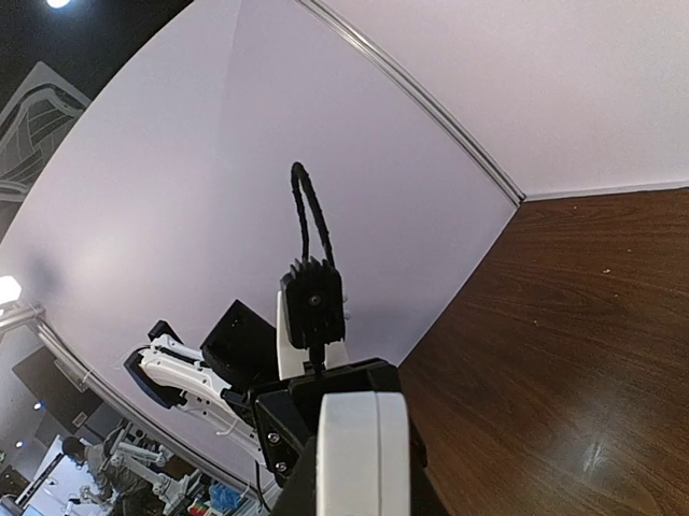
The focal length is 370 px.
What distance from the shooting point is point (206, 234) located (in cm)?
73.7

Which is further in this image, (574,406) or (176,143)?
(176,143)

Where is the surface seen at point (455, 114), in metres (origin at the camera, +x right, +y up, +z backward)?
(0.253, 0.336, -0.801)

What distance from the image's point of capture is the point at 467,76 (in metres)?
0.66

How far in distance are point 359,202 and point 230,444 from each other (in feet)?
2.12

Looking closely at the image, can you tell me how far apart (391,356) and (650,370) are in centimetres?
59.7

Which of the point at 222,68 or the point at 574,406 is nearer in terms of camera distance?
the point at 574,406

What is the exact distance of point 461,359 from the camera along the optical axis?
0.62m

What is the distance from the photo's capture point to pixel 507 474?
14.45 inches

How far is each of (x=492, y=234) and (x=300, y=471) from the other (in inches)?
35.30

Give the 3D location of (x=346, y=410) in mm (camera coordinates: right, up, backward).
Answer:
(-1, -36, -80)

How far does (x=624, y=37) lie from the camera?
33.0cm

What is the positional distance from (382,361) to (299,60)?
747 millimetres

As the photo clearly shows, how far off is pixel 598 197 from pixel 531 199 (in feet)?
0.71

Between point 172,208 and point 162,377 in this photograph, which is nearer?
point 162,377

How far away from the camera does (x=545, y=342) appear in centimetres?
47.9

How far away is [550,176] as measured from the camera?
2.337ft

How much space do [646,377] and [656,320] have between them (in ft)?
0.26

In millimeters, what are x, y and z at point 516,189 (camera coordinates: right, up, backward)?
(423, 168, -855)

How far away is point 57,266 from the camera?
2.159 feet

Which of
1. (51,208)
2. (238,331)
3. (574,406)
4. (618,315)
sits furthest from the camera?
(51,208)

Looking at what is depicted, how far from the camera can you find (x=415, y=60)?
735mm

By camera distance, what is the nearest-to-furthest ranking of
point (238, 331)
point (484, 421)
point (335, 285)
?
point (335, 285) → point (238, 331) → point (484, 421)
